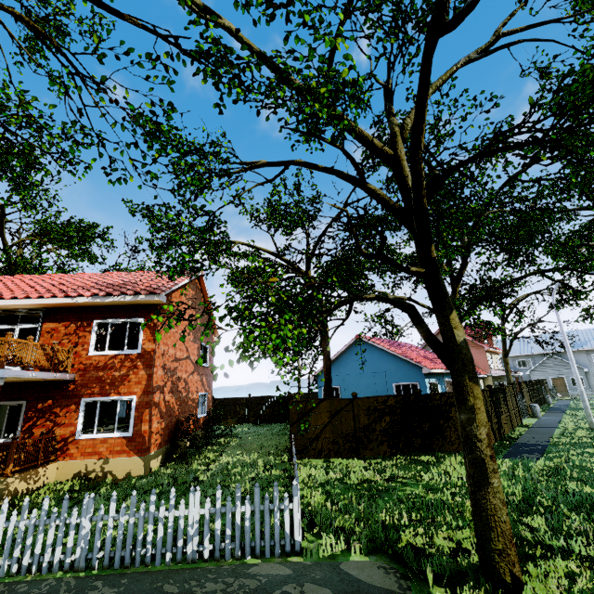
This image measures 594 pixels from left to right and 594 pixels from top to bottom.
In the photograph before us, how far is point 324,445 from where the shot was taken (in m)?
12.6

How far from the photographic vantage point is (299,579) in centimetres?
488

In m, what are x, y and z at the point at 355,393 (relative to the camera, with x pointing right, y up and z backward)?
(2.60, -4.28, -13.10)

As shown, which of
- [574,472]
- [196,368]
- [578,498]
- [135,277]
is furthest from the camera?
[196,368]

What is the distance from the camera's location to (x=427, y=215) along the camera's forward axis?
552 centimetres

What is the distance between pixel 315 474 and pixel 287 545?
490cm

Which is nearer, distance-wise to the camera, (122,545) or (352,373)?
(122,545)

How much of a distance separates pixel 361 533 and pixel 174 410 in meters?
10.1

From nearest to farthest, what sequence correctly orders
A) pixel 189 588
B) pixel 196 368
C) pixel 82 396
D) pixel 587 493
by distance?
pixel 189 588 → pixel 587 493 → pixel 82 396 → pixel 196 368

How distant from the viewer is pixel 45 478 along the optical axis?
10023 millimetres

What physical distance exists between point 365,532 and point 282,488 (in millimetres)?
3460

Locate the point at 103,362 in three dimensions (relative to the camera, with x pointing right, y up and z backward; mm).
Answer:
(-7564, -2558, -11609)

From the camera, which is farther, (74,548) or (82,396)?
(82,396)

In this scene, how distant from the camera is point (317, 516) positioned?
657 cm

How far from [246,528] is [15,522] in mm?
4306

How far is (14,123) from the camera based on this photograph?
258 inches

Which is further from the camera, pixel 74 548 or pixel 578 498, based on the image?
pixel 578 498

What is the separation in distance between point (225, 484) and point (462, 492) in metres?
6.87

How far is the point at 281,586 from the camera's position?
4.72 meters

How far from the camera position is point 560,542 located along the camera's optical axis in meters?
5.27

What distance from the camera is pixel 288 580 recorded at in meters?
4.86

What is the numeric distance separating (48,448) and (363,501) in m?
10.6

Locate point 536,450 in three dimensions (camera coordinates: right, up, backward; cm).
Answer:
(1010, -646, -1250)
